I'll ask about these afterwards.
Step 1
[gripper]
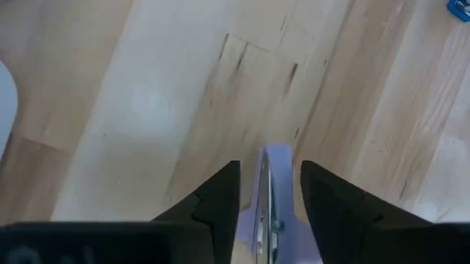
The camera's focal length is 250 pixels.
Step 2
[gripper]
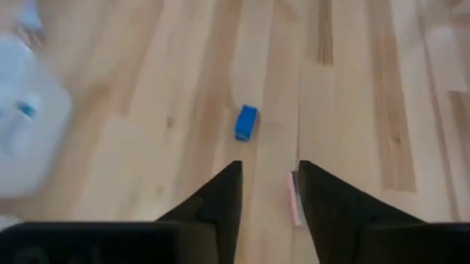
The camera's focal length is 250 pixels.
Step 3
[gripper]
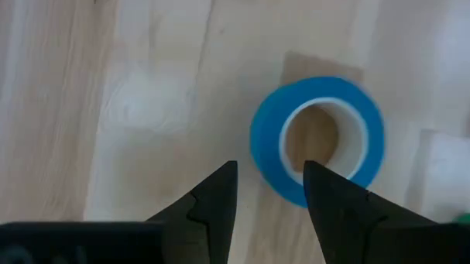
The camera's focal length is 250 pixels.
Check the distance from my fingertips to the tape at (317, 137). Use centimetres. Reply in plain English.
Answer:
The tape at (317, 137) is located 4.3 cm from the end effector's fingertips.
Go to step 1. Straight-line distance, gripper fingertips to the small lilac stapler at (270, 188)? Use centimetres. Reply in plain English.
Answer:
The gap between the jaw tips and the small lilac stapler at (270, 188) is about 0.9 cm.
